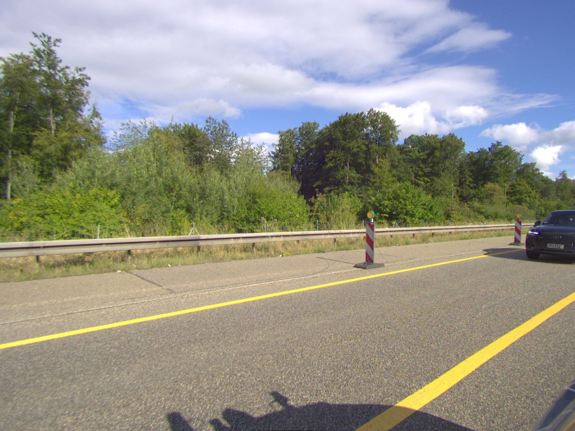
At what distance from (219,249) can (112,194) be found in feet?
38.2

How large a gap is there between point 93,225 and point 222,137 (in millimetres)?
40367

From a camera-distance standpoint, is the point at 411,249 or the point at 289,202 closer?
the point at 411,249

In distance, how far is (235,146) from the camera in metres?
55.9

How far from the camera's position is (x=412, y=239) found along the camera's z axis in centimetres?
1719

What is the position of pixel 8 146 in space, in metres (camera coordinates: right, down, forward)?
(-39.26, -9.37, 50.33)

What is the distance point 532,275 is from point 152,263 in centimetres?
937

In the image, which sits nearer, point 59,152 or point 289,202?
point 289,202

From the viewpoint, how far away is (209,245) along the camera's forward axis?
470 inches

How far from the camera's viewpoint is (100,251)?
883 centimetres

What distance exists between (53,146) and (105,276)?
3426cm

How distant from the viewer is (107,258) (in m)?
9.15

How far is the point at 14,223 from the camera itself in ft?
55.0

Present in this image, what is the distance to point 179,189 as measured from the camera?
88.2 feet

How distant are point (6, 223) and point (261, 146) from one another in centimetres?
4521

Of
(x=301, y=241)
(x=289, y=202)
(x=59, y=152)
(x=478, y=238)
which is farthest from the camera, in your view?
(x=59, y=152)

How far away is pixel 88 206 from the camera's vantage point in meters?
17.7

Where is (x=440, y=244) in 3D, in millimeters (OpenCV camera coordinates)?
(7015, 1262, 16319)

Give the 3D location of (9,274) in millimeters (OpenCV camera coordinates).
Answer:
(-5988, 1232, 7748)

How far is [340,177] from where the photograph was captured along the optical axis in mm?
78079

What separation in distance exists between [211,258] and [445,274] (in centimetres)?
621

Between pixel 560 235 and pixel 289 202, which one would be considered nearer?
pixel 560 235

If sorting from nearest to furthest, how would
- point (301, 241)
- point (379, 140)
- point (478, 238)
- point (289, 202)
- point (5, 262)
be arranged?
point (5, 262), point (301, 241), point (478, 238), point (289, 202), point (379, 140)
